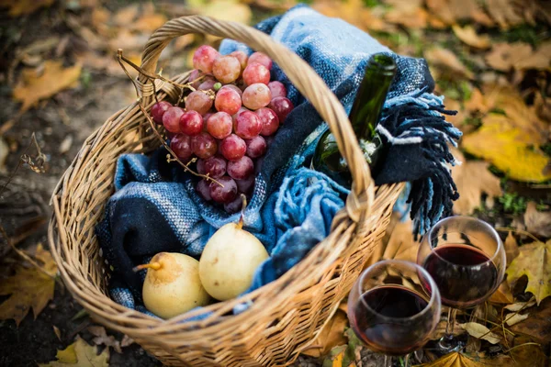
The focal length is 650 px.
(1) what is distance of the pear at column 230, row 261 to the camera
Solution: Close to 69.8 cm.
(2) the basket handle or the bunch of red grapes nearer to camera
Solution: The nearer one is the basket handle.
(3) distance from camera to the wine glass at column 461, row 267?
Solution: The wine glass at column 461, row 267 sits about 67.7 cm away.
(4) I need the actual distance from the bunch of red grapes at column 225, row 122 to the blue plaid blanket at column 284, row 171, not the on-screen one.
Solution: approx 9.8 cm
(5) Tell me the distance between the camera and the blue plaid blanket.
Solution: Around 80.3 cm.
